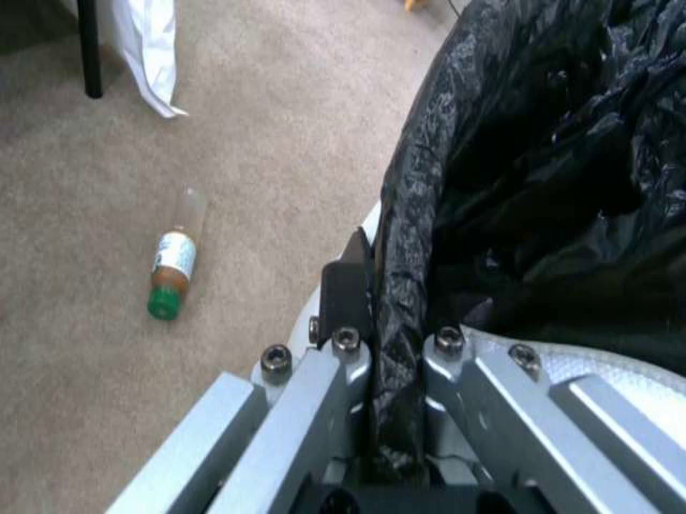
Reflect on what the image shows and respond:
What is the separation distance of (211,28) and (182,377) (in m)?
0.660

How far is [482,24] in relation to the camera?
0.121 metres

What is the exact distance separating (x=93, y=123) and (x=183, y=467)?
0.675 metres

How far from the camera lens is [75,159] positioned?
53.8 centimetres

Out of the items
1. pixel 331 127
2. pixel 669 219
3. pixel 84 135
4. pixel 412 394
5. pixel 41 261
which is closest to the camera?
pixel 412 394

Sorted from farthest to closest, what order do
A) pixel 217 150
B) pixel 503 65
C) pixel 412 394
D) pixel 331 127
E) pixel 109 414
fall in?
1. pixel 331 127
2. pixel 217 150
3. pixel 109 414
4. pixel 503 65
5. pixel 412 394

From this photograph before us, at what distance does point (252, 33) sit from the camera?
0.903m

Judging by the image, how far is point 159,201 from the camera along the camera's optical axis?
0.570 metres

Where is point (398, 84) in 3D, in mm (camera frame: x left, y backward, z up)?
(-181, -1136, 418)

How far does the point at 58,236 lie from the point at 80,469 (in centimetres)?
24.2

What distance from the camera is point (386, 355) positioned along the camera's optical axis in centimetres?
9.2

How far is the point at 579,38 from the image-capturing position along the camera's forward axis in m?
0.153

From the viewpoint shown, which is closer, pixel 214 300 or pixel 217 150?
pixel 214 300

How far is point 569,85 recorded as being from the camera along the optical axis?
0.539ft

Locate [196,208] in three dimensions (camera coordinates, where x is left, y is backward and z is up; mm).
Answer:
(235, -564, 58)

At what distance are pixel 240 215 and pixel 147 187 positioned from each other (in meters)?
0.151

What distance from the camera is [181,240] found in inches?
19.71

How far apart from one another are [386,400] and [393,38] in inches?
53.96

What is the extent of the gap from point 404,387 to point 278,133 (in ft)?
2.424

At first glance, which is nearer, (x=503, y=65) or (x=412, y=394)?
(x=412, y=394)

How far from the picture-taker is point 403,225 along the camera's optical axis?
102 mm

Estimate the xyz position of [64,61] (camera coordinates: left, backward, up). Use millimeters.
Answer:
(491, -613, 259)

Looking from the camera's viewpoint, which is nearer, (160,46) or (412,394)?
(412,394)
